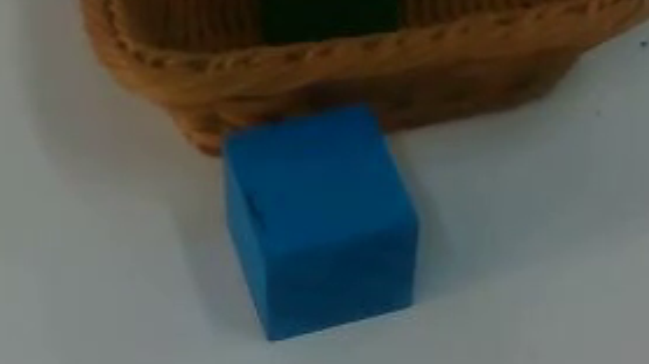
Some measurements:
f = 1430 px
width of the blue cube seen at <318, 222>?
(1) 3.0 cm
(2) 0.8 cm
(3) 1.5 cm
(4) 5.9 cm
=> (4)
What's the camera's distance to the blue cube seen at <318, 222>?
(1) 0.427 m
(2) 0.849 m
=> (1)
